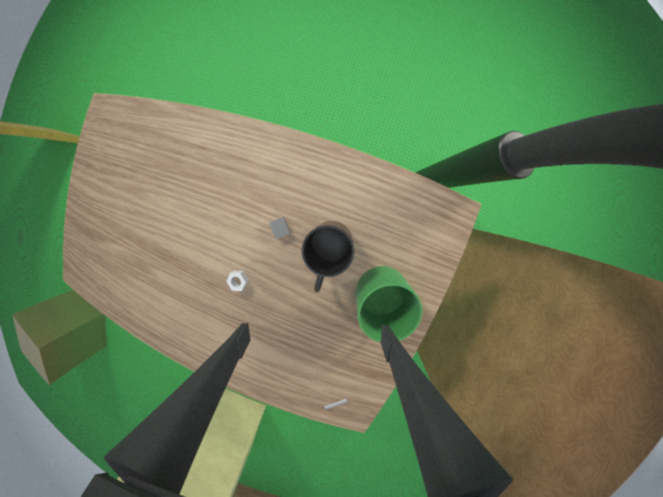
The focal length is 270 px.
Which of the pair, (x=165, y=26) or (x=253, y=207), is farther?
(x=165, y=26)

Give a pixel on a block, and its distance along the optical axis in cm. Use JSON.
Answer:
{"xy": [280, 227], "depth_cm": 42.6}

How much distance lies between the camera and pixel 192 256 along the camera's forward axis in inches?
18.04

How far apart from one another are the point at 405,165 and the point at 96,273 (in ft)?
3.678

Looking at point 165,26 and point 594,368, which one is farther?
point 165,26

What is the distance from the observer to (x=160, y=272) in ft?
1.540

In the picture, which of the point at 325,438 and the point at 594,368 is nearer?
the point at 594,368

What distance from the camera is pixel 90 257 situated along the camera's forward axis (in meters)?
0.480

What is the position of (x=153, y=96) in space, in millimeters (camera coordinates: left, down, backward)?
(936, -801, -1010)

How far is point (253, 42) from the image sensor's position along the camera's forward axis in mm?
948

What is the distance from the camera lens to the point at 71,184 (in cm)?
45.2

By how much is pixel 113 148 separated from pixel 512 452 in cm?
110.2

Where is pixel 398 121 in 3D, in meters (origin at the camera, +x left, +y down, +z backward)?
(-0.276, -0.527, -0.986)

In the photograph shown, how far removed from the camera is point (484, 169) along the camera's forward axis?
1.476 ft

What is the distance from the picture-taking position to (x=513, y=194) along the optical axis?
1000 millimetres

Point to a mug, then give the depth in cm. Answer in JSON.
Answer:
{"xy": [328, 250], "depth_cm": 43.7}

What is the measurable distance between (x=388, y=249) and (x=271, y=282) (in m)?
0.210

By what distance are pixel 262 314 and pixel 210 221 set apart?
7.70 inches

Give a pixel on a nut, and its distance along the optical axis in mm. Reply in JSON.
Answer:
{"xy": [234, 283], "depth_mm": 453}

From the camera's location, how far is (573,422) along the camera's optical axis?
253 mm
